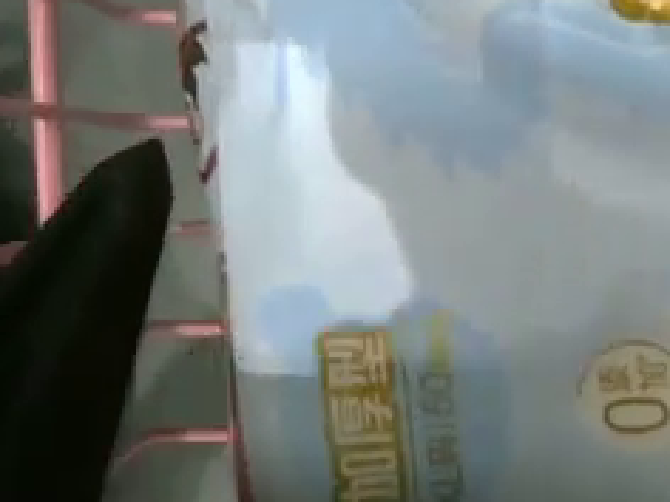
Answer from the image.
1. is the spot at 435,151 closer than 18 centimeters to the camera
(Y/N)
Y
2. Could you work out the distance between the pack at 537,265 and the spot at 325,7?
~3.4 centimeters
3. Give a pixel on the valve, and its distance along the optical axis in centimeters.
Valve not visible
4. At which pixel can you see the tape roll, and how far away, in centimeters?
Not in frame
